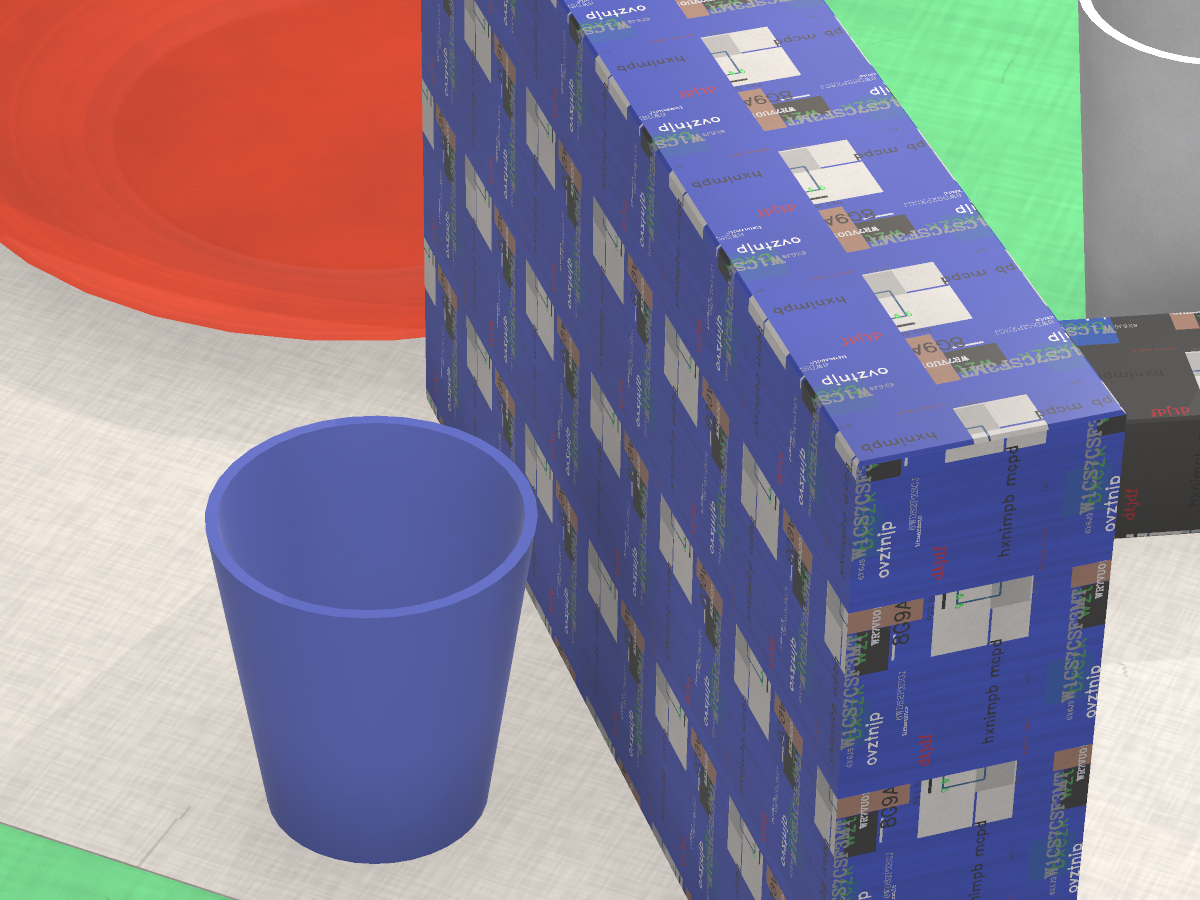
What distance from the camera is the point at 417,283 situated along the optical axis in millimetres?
1260

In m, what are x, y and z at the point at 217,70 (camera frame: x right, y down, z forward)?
(-0.117, -0.117, 1.360)

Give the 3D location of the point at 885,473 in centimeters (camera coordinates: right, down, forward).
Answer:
(5.7, 0.5, 88.9)

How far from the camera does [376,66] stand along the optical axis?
1.36 m

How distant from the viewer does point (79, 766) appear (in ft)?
3.62

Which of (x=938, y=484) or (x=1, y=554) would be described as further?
(x=1, y=554)

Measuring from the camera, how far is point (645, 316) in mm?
1009

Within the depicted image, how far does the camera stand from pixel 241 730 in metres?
1.12

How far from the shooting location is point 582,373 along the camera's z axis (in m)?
1.07

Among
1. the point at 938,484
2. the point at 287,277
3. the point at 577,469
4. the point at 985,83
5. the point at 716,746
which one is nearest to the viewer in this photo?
the point at 938,484

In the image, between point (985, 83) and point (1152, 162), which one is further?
point (985, 83)

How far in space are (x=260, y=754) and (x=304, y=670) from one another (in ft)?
0.16

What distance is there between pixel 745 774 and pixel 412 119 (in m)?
0.39

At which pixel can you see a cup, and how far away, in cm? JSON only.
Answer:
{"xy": [382, 684], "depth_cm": 103.1}

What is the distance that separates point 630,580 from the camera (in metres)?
1.06

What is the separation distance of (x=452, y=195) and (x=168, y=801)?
0.591 feet

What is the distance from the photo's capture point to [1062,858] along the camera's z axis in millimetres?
972

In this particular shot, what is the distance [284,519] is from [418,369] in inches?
6.69
